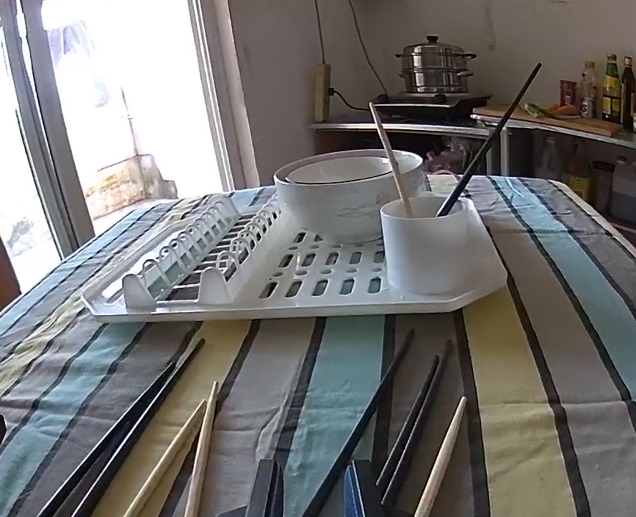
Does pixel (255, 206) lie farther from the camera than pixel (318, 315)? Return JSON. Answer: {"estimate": true}
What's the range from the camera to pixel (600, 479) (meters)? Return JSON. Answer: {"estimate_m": 0.175}
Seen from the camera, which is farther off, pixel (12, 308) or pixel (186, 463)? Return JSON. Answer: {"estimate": "pixel (12, 308)"}
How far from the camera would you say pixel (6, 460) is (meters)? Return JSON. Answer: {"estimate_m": 0.231}
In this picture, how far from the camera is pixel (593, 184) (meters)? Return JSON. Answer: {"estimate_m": 1.387}
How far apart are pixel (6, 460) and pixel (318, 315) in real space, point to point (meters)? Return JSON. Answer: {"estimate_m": 0.251}
